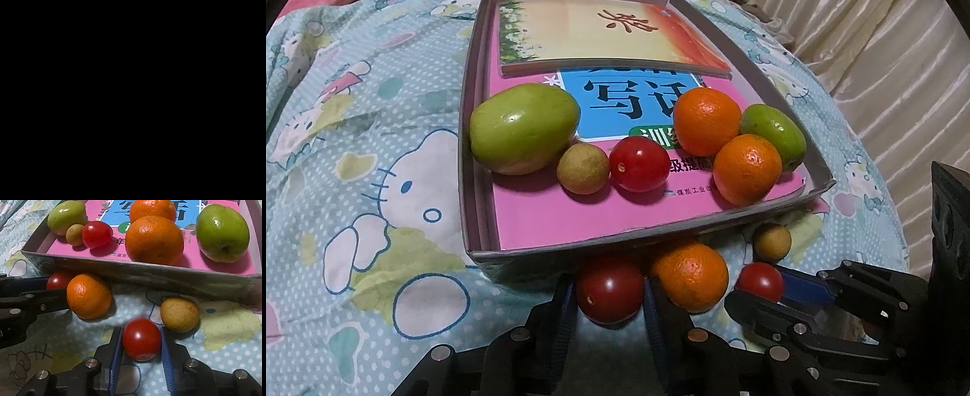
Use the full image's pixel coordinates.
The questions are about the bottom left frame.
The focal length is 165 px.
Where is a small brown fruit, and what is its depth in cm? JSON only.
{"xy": [180, 315], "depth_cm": 10.3}
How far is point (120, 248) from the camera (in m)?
0.147
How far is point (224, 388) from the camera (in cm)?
6.1
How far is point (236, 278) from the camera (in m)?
0.082
